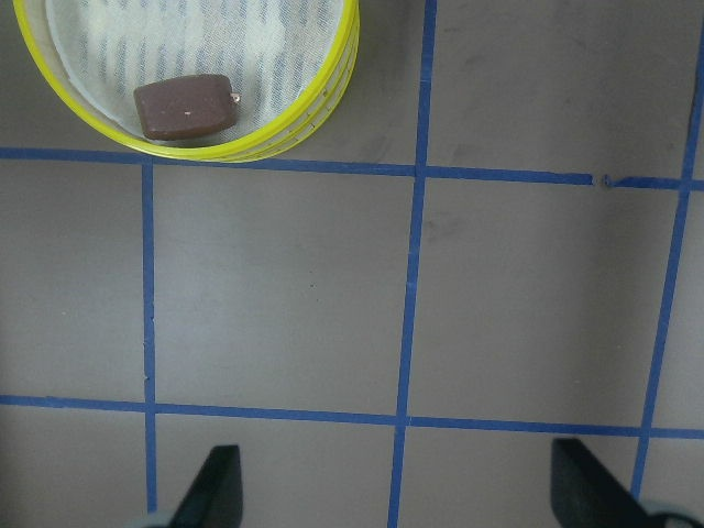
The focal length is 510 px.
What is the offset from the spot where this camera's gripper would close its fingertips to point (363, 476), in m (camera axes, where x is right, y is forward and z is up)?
(-0.006, 0.347, -0.156)

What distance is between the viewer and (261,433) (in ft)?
1.64

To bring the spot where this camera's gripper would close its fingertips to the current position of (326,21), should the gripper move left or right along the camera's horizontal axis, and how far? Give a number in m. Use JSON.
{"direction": "left", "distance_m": 0.033}

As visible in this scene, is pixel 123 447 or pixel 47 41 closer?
pixel 47 41

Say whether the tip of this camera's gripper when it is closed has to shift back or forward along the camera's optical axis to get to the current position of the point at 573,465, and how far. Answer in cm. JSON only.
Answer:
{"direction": "back", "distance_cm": 2.9}

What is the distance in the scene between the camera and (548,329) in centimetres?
47.8

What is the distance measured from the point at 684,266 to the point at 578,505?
1.380 ft

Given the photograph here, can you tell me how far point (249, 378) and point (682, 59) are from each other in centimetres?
48.2

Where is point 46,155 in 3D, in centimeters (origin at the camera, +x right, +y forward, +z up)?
(-28.0, 45.4, 9.4)

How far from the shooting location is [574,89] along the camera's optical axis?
1.440 ft

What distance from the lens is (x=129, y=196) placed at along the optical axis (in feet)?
1.51

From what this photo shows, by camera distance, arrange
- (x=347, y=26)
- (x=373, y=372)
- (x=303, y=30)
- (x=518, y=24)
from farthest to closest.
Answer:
1. (x=373, y=372)
2. (x=518, y=24)
3. (x=303, y=30)
4. (x=347, y=26)

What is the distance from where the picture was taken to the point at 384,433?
1.634 feet

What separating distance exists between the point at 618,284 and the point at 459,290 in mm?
147

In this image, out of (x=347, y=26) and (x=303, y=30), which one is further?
(x=303, y=30)

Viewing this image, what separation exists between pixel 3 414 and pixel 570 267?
1.855 feet

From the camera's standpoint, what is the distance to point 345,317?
0.48 meters

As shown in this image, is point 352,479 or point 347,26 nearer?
point 347,26

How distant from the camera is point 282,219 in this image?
0.46 metres

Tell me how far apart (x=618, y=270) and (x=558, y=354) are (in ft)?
0.32

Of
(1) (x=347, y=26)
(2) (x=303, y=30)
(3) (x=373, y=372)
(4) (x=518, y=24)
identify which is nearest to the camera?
(1) (x=347, y=26)

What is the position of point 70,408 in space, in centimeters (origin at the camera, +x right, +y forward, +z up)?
(-28.3, 49.7, -14.6)

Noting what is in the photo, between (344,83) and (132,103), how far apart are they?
0.530ft

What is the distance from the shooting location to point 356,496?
1.676ft

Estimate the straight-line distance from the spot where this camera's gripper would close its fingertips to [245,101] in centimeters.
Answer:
28.0

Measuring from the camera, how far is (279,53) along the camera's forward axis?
354 millimetres

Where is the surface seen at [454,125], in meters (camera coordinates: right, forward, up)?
(0.084, 0.445, 0.118)
